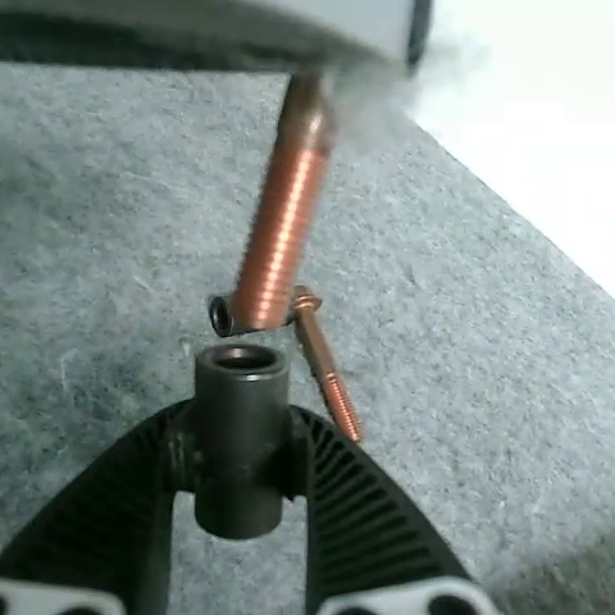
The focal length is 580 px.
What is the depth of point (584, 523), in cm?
27.4
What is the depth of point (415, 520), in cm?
9.1
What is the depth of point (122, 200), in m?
0.268
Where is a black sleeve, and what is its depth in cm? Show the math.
Position in the image: (240, 449)
Endpoints: (231, 344), (231, 538)
Size in pixels = 538 - 344 = 194 px
Physical size ≈ 3.9 cm
Distance from the camera = focal length × physical size / size in pixels = 580 × 3.9 / 194 = 11.7 cm
